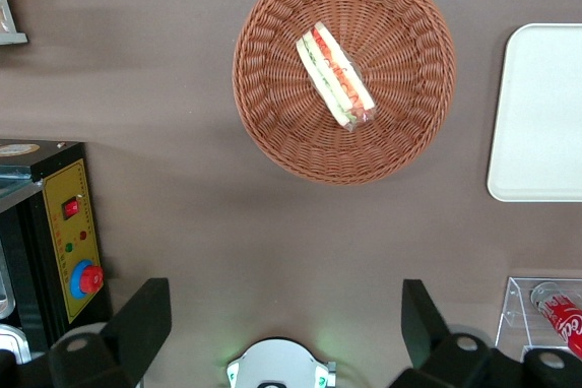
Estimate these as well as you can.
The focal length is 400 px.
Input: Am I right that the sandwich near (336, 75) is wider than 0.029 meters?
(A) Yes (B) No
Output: A
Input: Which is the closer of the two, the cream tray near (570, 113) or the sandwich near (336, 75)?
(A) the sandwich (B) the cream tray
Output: A
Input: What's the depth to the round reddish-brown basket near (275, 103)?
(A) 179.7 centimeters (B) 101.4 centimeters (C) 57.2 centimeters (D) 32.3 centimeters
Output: C
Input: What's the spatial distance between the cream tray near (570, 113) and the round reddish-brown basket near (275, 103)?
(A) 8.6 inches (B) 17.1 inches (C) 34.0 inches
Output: B
